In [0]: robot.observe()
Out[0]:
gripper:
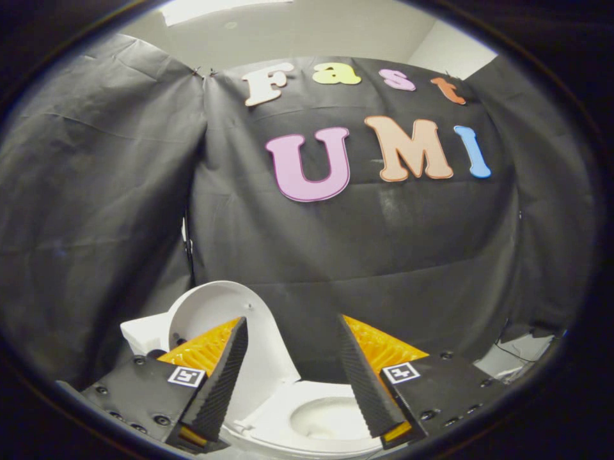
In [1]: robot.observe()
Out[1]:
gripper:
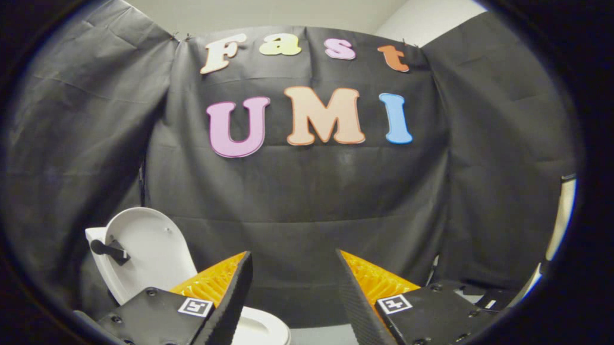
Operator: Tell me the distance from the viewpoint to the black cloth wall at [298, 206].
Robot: 785 millimetres
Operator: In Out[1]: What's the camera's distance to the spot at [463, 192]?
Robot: 753 millimetres
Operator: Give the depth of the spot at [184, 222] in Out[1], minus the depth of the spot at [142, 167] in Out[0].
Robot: 227 millimetres
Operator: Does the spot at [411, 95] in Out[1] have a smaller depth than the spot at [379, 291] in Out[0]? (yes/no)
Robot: no
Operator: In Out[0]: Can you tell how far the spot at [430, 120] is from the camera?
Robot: 675 millimetres
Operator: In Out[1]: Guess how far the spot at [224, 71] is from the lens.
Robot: 809 millimetres
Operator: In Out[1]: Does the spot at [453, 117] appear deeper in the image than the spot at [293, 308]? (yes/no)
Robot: yes
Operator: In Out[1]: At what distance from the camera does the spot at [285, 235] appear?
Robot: 764 millimetres
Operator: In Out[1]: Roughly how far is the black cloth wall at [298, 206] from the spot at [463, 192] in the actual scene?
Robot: 841 millimetres
